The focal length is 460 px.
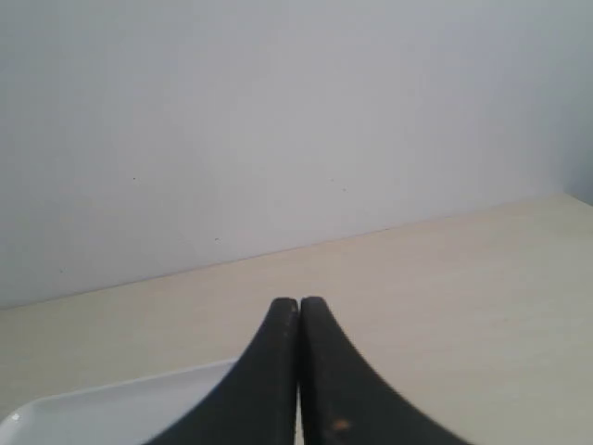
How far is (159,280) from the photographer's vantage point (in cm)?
70.4

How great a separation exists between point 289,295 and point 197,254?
19.5 cm

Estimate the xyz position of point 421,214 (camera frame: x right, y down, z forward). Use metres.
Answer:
(0.194, 0.014, 0.702)

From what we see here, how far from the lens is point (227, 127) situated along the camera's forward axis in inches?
24.95

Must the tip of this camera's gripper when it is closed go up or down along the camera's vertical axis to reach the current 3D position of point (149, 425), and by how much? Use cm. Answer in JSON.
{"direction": "down", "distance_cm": 16.6}

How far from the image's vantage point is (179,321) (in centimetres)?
58.2

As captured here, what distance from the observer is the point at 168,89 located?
0.61 meters

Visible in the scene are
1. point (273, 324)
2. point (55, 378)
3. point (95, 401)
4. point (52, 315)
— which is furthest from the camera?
point (52, 315)

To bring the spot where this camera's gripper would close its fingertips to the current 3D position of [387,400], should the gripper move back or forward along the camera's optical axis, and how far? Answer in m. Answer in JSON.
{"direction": "back", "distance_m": 0.048}

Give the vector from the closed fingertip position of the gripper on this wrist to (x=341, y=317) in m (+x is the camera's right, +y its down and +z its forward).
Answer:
(0.051, 0.093, 0.396)

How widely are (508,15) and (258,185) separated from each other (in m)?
0.40

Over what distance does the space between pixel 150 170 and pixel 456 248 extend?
0.44 metres

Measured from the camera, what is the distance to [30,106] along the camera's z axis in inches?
24.06

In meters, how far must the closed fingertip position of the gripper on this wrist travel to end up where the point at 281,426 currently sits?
0.06

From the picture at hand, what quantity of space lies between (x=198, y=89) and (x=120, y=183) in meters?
0.18

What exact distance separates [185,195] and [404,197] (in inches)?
12.83

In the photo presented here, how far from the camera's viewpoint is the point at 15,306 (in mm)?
724

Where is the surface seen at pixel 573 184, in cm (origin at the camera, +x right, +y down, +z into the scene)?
(42.0, -3.1, 69.7)

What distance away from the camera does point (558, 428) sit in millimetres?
337

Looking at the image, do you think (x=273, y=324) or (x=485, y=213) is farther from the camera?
(x=485, y=213)

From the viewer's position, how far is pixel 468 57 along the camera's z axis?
0.61 m

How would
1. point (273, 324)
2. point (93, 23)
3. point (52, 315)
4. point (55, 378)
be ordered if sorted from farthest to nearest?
point (52, 315)
point (93, 23)
point (55, 378)
point (273, 324)

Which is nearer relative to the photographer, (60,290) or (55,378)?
(55,378)

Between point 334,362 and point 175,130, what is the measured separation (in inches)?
23.25

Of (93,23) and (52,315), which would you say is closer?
(93,23)

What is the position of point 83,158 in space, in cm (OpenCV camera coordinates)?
(-29.5, -6.6, 64.3)

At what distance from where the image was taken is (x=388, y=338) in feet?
1.53
